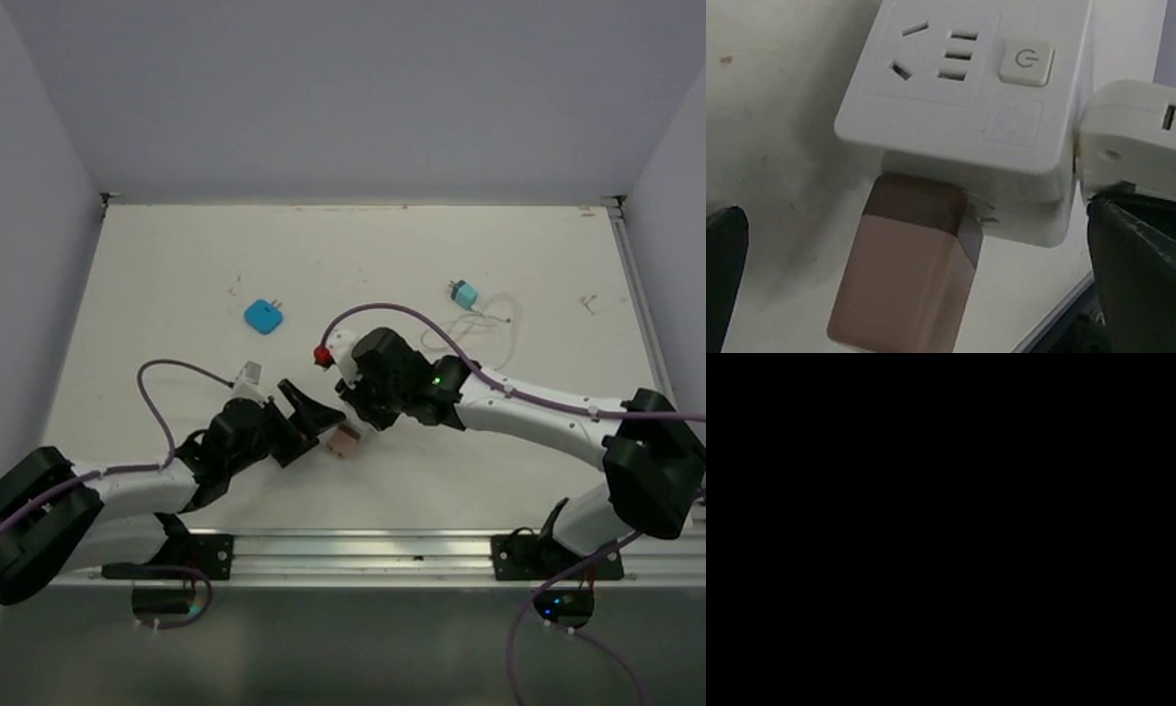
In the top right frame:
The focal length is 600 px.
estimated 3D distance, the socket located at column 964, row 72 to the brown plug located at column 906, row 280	5.4 cm.
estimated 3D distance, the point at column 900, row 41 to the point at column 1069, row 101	4.9 cm.
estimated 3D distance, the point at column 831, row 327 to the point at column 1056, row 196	6.4 cm.
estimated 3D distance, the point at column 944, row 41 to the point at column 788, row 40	4.3 cm.
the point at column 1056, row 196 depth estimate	14.9 cm.
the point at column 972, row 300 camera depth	32.5 cm.
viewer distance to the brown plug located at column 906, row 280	14.9 cm.
